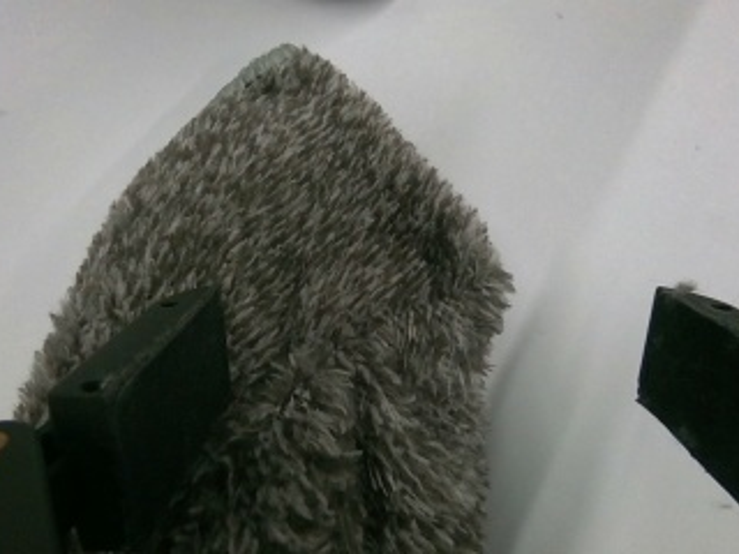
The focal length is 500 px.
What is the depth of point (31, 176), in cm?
14.2
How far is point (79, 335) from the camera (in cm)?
9.1
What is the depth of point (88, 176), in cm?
14.4
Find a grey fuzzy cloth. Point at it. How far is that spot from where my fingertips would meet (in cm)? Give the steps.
Where the fingertips would meet: at (433, 310), depth ≈ 11.4 cm
Grey fuzzy cloth: at (289, 206), depth ≈ 12.8 cm
Ahead = object depth − fingertip depth = 12.8 − 11.4 = 1.4 cm
Right of the fingertips ≈ -3.5 cm
Down from the fingertips ≈ -2.6 cm
Distance = √(ahead² + right² + down²) = √(1.4² + (-3.5)² + (-2.6)²) = 4.6 cm
